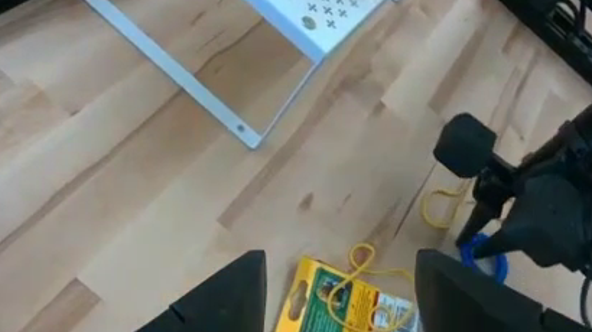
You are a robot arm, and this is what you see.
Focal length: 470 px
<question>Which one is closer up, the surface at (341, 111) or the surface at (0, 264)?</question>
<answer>the surface at (0, 264)</answer>
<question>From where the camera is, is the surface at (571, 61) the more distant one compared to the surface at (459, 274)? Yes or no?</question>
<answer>yes</answer>
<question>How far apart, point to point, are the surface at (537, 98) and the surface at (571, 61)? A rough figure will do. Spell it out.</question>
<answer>thirteen centimetres</answer>
